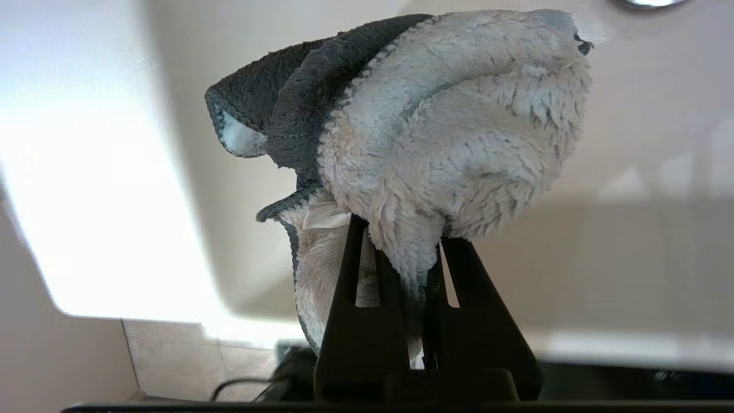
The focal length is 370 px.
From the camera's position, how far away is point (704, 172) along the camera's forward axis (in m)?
0.25

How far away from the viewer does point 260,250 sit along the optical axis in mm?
310

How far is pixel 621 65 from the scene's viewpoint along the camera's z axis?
25.2 cm

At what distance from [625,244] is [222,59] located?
32.2 cm

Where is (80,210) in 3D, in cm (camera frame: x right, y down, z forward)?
(-26.5, -0.1, 34.3)

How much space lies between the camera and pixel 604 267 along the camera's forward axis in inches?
10.91

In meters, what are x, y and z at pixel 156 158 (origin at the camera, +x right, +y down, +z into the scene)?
(-0.171, -0.043, 0.302)

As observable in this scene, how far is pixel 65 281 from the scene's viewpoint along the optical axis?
0.37 metres

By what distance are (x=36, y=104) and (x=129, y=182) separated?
4.18 inches

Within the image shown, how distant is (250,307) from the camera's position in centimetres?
32.4

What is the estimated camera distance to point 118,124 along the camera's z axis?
30.2 cm

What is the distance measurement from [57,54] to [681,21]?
455mm

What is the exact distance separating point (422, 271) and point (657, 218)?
255mm

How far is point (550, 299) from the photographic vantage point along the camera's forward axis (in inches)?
11.45
